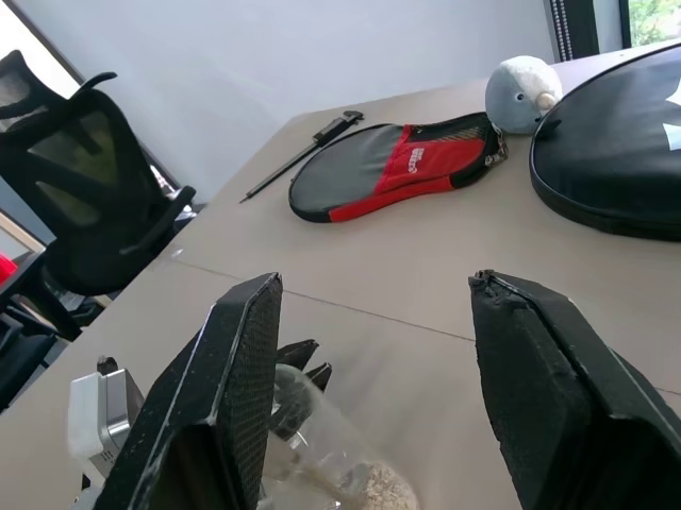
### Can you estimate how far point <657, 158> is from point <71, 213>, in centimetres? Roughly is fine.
~123 cm.

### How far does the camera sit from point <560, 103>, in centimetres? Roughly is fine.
~38 cm.

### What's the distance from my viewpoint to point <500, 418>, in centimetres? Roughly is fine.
~8 cm.

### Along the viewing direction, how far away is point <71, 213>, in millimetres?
~1098 mm.

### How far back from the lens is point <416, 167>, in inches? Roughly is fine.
~17 in.

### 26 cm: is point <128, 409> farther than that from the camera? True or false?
False.

